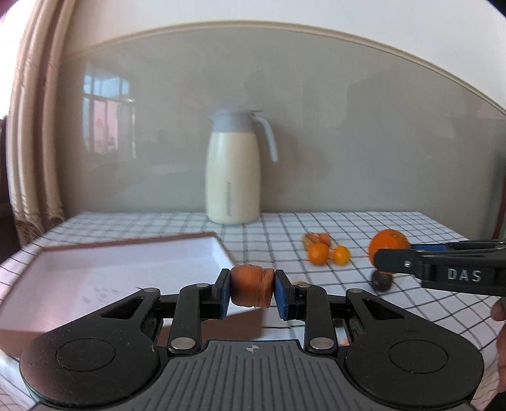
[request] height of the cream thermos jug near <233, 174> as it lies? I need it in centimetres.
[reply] Approx. 25.7 cm
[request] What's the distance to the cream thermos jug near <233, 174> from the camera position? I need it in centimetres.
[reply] Approx. 52.9 cm
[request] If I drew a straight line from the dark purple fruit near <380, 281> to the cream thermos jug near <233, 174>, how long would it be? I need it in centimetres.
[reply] Approx. 37.7 cm
